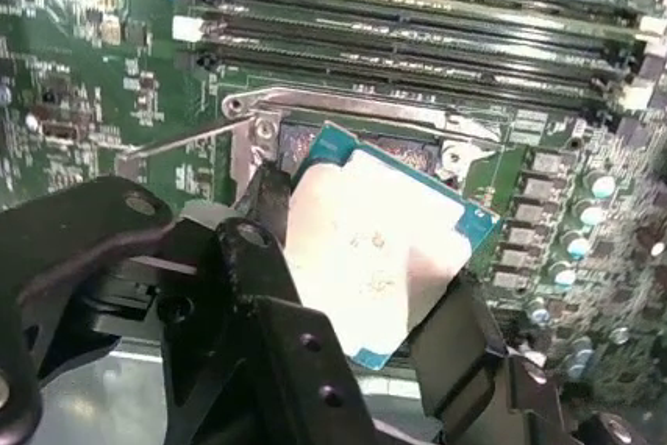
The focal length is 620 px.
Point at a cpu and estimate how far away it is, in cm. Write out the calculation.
Pixel: (377, 259)
Edge pixels: (290, 202), (440, 298)
Span in pixels = √((440 − 290)² + (298 − 202)²) = 178 px
Physical span ≈ 4.3 cm
Distance from the camera = focal length × physical span / span in pixels = 620 × 4.3 / 178 = 15.0 cm
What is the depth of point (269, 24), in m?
0.209
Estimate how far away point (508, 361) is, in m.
0.121
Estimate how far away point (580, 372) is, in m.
0.278
